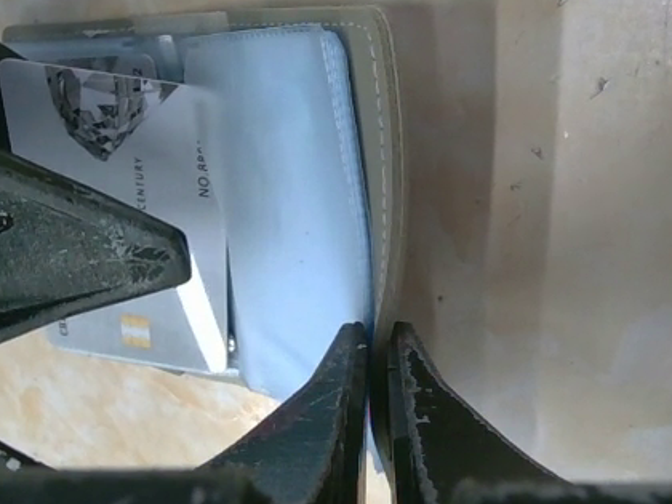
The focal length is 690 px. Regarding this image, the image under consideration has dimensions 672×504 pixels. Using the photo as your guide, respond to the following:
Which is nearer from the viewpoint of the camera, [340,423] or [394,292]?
[340,423]

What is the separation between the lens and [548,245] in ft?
0.45

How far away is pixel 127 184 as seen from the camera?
17.7cm

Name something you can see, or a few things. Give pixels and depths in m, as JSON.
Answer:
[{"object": "card holder", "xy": [282, 172], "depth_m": 0.156}]

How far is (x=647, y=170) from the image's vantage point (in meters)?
0.12

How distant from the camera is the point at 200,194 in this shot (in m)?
0.17

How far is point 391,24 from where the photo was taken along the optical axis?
0.14m

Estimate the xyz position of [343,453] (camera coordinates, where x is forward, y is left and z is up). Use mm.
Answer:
(81, -1, -23)

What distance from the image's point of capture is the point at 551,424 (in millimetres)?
151

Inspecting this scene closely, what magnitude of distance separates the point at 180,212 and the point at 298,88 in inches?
1.99

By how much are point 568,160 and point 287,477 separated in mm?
87

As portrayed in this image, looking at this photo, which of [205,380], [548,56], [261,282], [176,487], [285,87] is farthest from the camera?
[205,380]

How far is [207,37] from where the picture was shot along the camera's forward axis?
0.532 ft

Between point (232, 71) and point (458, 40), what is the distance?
0.05m

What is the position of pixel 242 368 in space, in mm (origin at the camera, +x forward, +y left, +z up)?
(191, 25, -32)

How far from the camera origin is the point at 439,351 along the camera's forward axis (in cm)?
16.3

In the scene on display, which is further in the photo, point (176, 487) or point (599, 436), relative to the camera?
point (599, 436)

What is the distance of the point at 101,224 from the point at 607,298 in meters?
0.10
